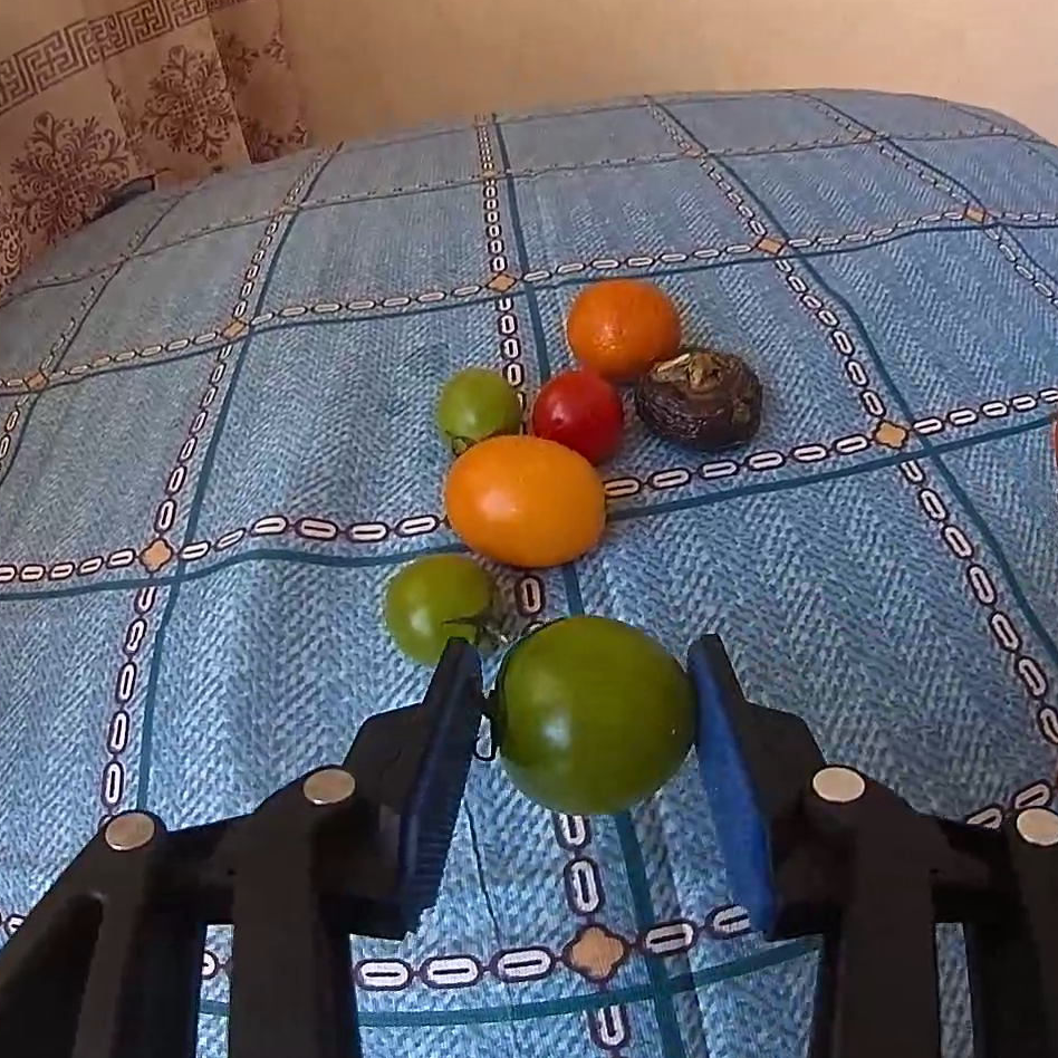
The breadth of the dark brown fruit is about four centimetres.
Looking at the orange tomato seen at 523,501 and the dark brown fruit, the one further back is the dark brown fruit.
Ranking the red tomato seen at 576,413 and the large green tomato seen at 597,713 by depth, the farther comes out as the red tomato.
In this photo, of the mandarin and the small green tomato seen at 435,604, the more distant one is the mandarin.
